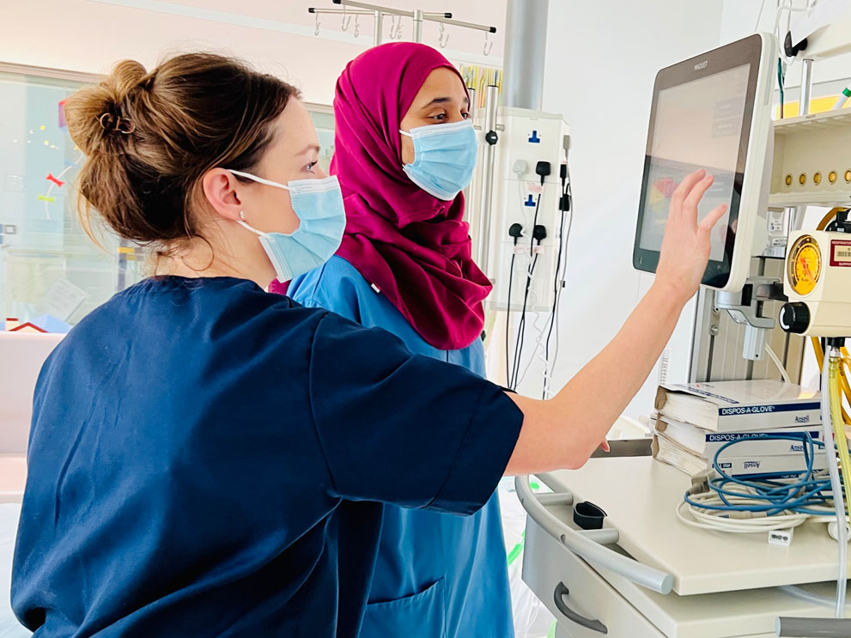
Checking the blue surgical mask @ x=310, y=229 against the woman in blue scrubs @ x=434, y=321, the farther from the camera turns out to be the woman in blue scrubs.
